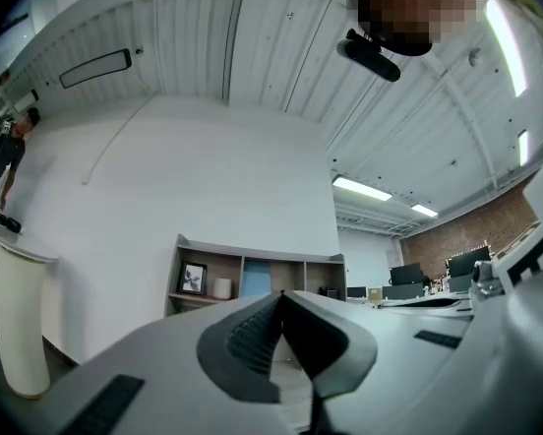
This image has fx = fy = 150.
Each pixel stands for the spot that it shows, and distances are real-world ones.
The spot at pixel (364,137) lies at a distance from the spot at pixel (328,140) of about 0.50 meters.
Looking at the spot at pixel (142,176) and the spot at pixel (364,137), what sits nearer the lens is the spot at pixel (142,176).
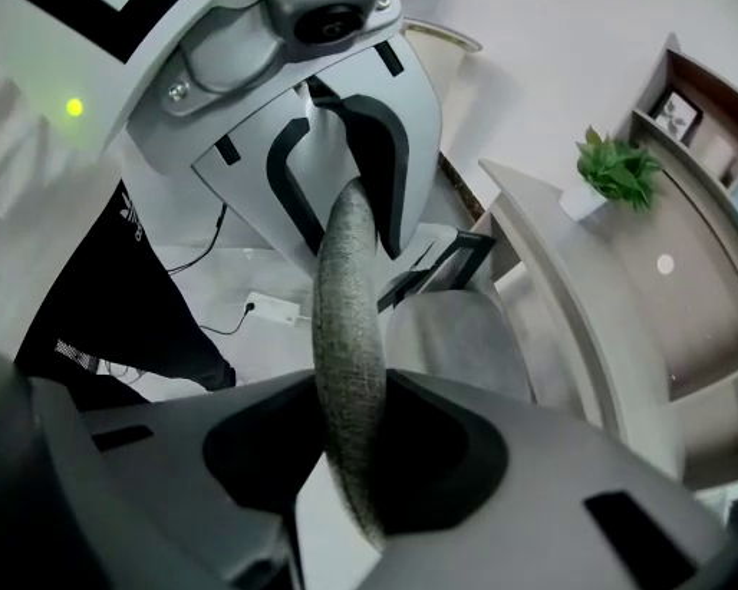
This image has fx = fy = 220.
The spot at pixel (529,302) lies at a distance from the spot at pixel (465,221) of about 0.49 meters.
Looking at the spot at pixel (402,118) and the spot at pixel (529,302), what sits nearer the lens is the spot at pixel (402,118).
